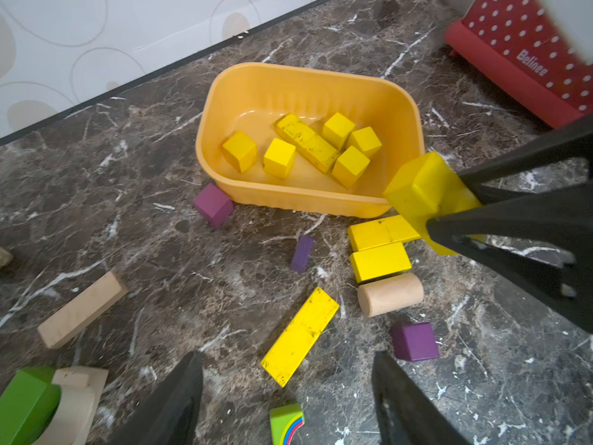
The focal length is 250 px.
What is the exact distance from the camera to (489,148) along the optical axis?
37.9cm

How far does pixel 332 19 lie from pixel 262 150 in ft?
0.990

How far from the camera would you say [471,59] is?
412mm

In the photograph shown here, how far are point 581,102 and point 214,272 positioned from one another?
511 millimetres

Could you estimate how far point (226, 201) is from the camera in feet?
0.916

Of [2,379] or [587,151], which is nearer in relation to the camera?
[587,151]

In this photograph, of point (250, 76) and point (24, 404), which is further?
point (250, 76)

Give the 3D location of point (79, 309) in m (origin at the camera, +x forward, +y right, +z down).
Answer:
(0.240, -0.211, 0.079)

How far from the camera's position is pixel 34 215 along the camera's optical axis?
0.282 meters

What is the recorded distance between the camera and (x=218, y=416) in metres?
0.233

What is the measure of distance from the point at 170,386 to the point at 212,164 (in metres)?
0.250

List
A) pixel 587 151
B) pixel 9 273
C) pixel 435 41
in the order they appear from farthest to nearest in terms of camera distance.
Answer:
pixel 435 41 > pixel 9 273 > pixel 587 151

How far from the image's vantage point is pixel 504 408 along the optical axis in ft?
0.851

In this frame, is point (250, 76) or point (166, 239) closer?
point (166, 239)

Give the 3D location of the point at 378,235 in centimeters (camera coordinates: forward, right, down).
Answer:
(29.7, 9.4, 1.4)

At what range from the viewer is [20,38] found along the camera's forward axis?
0.287 meters

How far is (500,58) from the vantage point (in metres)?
0.386

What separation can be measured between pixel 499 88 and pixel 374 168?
0.278m

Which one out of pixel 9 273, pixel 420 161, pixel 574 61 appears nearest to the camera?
pixel 420 161

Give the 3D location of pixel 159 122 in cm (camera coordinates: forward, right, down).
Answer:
(34.4, -19.0, -13.0)

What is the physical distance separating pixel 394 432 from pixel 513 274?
0.100m

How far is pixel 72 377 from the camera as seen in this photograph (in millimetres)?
207

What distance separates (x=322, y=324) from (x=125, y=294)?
0.208 meters
